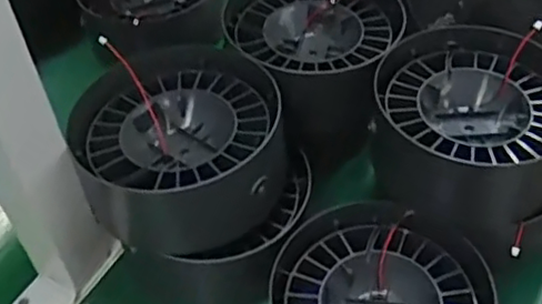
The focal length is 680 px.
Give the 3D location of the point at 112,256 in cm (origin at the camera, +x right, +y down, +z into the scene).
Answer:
(-11.7, 7.8, 51.4)

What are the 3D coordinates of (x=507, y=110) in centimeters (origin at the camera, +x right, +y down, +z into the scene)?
(17.0, -3.0, 47.9)

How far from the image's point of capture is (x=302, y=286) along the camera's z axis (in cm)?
45.0

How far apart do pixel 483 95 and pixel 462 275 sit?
132 millimetres

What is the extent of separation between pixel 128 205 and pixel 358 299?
0.166 meters

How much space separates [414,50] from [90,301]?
299 millimetres

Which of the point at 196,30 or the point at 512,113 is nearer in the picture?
the point at 512,113

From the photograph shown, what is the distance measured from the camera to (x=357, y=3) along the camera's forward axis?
549 millimetres

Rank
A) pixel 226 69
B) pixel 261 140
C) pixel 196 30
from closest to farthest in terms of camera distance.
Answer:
pixel 261 140 < pixel 226 69 < pixel 196 30

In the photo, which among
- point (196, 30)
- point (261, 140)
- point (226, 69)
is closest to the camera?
point (261, 140)

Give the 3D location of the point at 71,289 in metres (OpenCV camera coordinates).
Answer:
(-0.145, 0.100, 0.507)

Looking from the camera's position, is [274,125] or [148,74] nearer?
[274,125]

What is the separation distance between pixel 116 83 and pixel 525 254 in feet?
1.113

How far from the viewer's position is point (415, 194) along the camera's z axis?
0.468m

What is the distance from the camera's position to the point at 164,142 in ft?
1.557

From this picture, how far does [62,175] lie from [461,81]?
0.937 ft

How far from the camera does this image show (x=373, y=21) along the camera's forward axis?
1.752 ft

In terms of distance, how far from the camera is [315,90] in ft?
1.606

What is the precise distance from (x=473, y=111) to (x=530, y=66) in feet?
0.174

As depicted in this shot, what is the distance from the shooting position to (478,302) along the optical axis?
43.8cm

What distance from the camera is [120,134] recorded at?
466 millimetres

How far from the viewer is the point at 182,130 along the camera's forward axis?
1.607 ft
